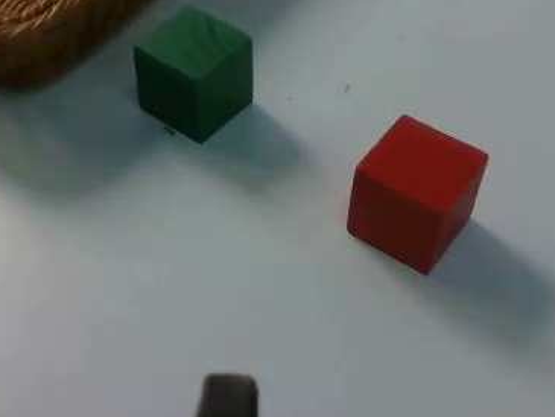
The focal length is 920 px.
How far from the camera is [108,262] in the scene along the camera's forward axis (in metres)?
0.48

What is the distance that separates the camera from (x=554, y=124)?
56.7cm

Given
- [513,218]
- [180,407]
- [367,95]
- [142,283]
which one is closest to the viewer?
[180,407]

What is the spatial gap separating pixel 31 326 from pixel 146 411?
0.08 metres

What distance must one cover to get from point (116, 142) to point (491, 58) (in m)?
0.24

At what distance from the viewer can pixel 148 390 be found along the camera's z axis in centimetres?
43.7

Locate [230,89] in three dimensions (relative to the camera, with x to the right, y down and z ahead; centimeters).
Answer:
(-2.7, -6.9, 53.5)

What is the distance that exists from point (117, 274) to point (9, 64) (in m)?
0.15

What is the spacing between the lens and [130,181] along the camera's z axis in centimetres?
52.1

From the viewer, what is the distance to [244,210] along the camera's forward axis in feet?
1.68

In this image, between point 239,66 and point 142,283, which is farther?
point 239,66

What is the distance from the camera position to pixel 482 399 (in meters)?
0.45

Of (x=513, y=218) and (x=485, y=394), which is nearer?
(x=485, y=394)

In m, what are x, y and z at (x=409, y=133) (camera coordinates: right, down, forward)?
(0.068, -0.039, 0.484)

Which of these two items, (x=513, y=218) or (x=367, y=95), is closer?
(x=513, y=218)

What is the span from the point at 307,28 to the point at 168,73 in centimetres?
13.7

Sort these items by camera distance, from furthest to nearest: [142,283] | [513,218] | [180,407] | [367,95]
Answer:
1. [367,95]
2. [513,218]
3. [142,283]
4. [180,407]

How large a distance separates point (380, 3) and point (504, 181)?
0.556 feet

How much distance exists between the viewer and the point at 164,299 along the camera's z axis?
47.1cm

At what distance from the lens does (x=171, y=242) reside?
1.622 ft

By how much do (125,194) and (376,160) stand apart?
143mm

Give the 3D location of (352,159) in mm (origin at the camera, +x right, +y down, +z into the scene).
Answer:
(43, -29, 541)

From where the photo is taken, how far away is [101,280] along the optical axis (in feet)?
1.56
